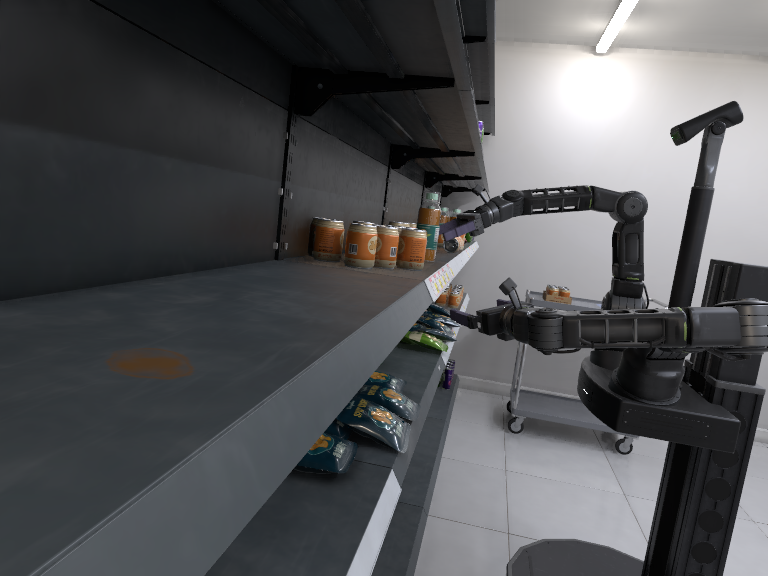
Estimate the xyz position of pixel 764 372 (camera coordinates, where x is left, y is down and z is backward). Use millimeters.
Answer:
(-2665, 592, -3717)

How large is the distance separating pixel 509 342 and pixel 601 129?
1.671m

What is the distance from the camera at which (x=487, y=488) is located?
8.608 feet

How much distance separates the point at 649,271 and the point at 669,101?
1175 mm

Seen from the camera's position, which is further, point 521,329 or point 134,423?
point 521,329

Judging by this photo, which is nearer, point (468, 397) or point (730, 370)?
point (730, 370)

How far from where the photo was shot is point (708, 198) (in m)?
1.349

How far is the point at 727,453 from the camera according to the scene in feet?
4.354

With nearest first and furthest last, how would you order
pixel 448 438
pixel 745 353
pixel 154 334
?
pixel 154 334 < pixel 745 353 < pixel 448 438

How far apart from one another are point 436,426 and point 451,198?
70.43 inches

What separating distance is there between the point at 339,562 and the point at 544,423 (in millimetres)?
3099

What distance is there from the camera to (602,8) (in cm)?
308.8

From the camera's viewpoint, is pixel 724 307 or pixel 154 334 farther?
pixel 724 307

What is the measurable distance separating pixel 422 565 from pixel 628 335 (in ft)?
4.759

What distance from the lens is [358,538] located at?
2.794 ft

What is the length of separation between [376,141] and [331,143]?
482mm

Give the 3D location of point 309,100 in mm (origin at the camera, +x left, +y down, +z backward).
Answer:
(146, -368, -1043)

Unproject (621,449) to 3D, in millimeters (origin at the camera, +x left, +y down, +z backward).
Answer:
(-1447, 984, -3234)

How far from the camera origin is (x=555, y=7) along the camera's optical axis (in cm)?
315.3

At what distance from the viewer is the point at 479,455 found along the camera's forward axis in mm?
2988

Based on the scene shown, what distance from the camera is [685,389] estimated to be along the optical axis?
1.419m

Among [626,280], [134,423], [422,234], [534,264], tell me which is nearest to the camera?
[134,423]

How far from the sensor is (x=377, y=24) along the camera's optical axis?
75.3 cm
